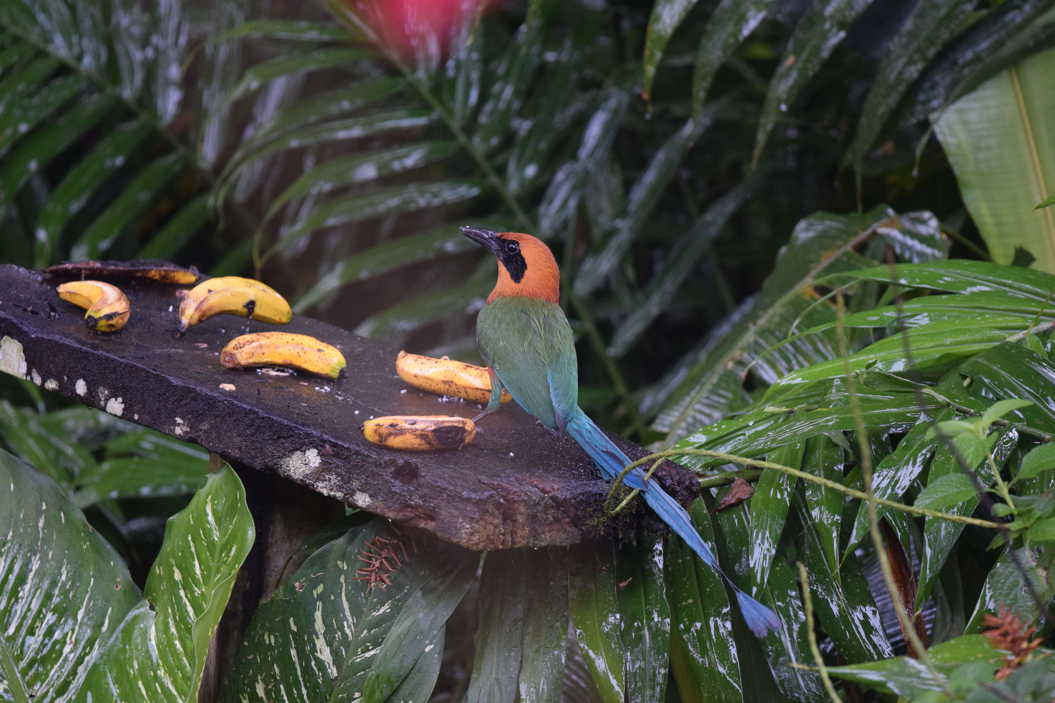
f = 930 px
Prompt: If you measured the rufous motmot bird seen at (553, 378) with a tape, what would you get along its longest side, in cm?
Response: 42.5 centimetres

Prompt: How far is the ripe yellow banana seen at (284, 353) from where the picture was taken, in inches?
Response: 32.5 inches

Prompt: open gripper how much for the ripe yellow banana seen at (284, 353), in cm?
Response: 2.9 centimetres

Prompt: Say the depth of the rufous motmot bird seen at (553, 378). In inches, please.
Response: 29.7 inches

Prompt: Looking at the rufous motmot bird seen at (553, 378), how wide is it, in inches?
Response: 3.7 inches

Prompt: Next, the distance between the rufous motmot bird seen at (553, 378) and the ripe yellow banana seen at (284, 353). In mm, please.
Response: 249 millimetres

